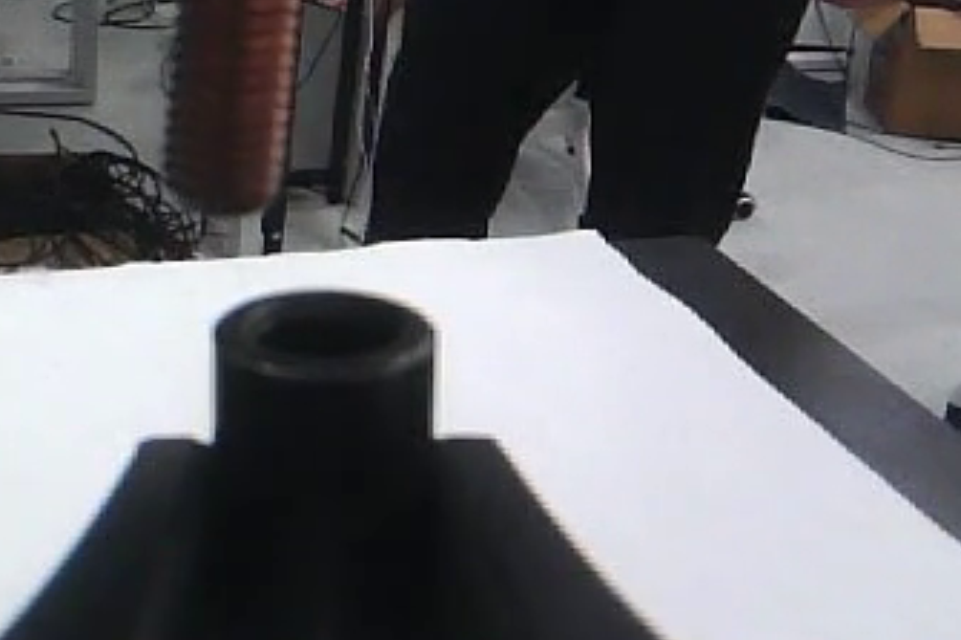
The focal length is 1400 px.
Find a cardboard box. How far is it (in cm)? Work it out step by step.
Pixel: (933, 73)
Opposite edges: (924, 136), (942, 11)
Size in pixels = sqrt((942 - 924)^2 + (136 - 11)^2) = 126 px
Physical size ≈ 32.0 cm
Depth = focal length * physical size / size in pixels = 1400 * 32.0 / 126 = 355.6 cm
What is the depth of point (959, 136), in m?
3.440
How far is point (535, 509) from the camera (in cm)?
10.3
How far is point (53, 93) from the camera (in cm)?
295.5
